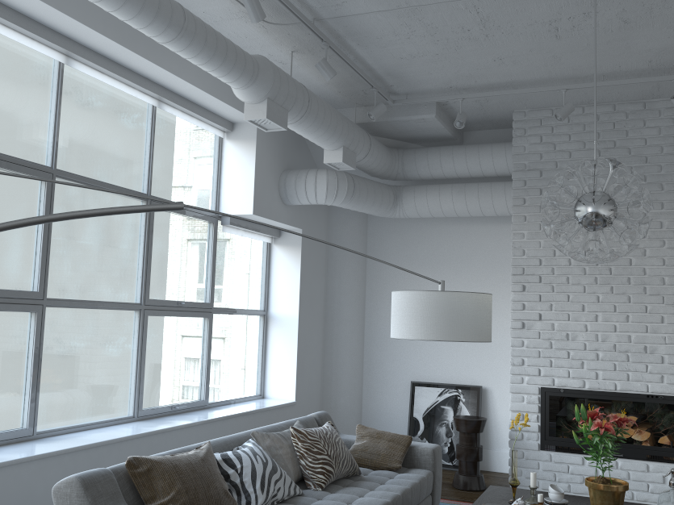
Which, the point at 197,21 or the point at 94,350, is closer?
the point at 197,21

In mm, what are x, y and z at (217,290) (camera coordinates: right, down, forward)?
(-6522, 2093, 39028)

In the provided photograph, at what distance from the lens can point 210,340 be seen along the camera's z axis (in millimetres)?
5762

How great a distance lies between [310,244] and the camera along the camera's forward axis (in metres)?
6.79

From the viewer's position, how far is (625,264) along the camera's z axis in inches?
229

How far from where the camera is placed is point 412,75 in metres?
5.49

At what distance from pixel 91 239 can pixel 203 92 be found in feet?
59.4

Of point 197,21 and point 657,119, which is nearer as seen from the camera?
point 197,21

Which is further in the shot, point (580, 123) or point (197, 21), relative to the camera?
point (580, 123)

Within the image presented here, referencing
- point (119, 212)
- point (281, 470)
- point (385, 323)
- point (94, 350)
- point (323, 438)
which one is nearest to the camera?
point (119, 212)

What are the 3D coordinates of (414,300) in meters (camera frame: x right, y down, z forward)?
(0.32, 0.20, 2.94)

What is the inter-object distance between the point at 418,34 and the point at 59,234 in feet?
60.8

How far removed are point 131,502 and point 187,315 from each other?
2534 mm

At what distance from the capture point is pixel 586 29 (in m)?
4.54

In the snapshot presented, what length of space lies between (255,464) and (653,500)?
3.56 metres

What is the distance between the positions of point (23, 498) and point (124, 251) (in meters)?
20.4

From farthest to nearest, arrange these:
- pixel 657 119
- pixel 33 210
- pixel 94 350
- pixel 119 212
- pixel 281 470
1. pixel 94 350
2. pixel 33 210
3. pixel 657 119
4. pixel 281 470
5. pixel 119 212

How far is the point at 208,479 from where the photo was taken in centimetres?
321

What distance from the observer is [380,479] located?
14.0 feet

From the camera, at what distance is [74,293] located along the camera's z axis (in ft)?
69.7

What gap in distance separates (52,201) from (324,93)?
2.62 meters

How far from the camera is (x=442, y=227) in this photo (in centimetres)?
703

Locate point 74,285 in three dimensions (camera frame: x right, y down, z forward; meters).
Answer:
(-7.96, 1.02, 21.64)
